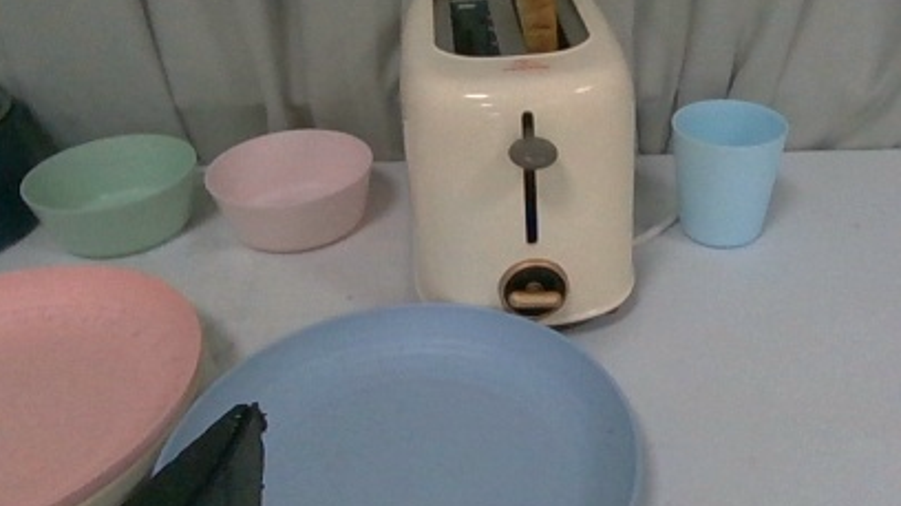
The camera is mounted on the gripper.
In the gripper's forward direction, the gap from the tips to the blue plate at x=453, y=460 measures 0.25 m.
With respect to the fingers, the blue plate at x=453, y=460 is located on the left.
